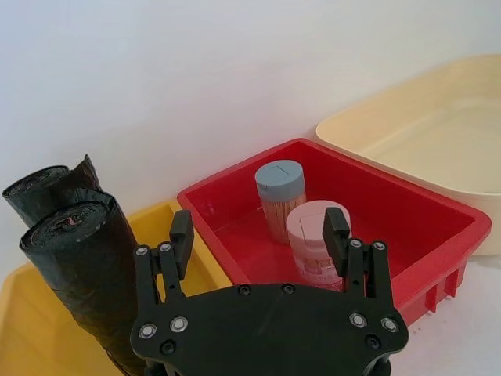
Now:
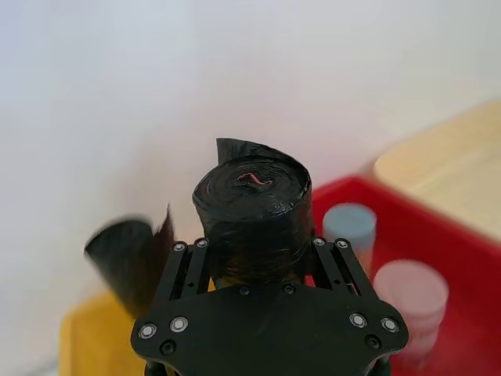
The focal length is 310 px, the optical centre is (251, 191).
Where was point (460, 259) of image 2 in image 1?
[388, 204]
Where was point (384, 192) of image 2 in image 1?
[323, 150]
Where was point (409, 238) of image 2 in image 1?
[347, 193]
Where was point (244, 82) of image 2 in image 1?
[173, 47]
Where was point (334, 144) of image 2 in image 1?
[276, 109]
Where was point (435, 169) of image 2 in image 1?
[386, 134]
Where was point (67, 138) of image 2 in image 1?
out of view
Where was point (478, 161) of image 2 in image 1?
[428, 125]
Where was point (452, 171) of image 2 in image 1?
[403, 135]
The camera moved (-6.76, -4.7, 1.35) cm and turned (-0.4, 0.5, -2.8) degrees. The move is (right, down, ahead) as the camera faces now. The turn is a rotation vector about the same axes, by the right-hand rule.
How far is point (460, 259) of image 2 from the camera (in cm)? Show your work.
Same point in image 1: (388, 204)
Lens distortion: small
With the camera's turn undone = (388, 204) rotated by (0.4, -0.5, 2.8) degrees = (384, 208)
Disparity in x = 384 − 460 = -76 px
Pixels from centre = 384 − 251 = 133 px
Depth = (focal length × move right − pixels from centre × move ahead) / disparity = (310 × (-6.76) − 133 × 1.35) / (-76) = (-2095.6 − 179.55) / (-76) = -2275.15 / (-76) = 29.9 cm
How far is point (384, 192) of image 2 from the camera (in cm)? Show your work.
Same point in image 1: (323, 150)
Lens distortion: small
With the camera's turn undone = (323, 150) rotated by (0.4, -0.5, 2.8) degrees = (322, 151)
Disparity in x = 322 − 384 = -62 px
Pixels from centre = 322 − 251 = 71 px
Depth = (focal length × move right − pixels from centre × move ahead) / disparity = (310 × (-6.76) − 71 × 1.35) / (-62) = (-2095.6 − 95.85) / (-62) = -2191.45 / (-62) = 35.3 cm
